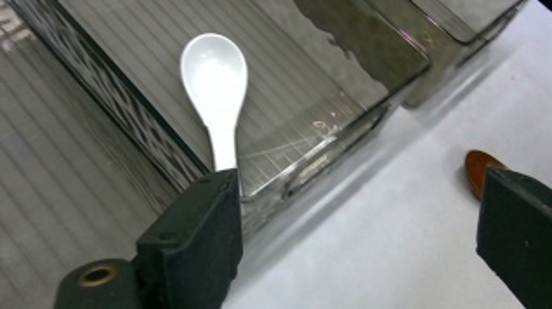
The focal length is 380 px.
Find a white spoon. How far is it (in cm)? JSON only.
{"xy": [212, 58], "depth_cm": 25.4}
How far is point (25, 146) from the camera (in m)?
0.210
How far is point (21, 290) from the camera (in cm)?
17.9
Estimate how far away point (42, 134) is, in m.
0.216
